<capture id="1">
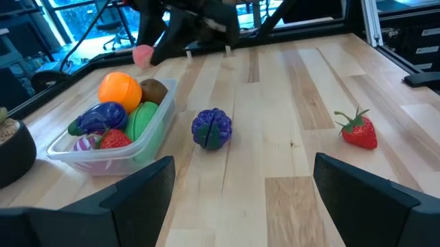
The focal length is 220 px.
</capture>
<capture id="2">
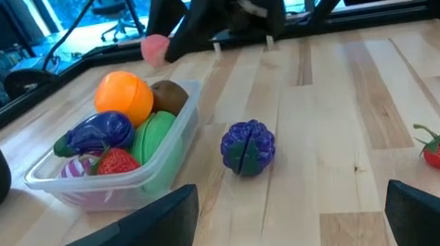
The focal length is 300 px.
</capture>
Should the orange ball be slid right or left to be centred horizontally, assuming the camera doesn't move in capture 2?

right

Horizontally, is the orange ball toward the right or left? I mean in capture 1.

left

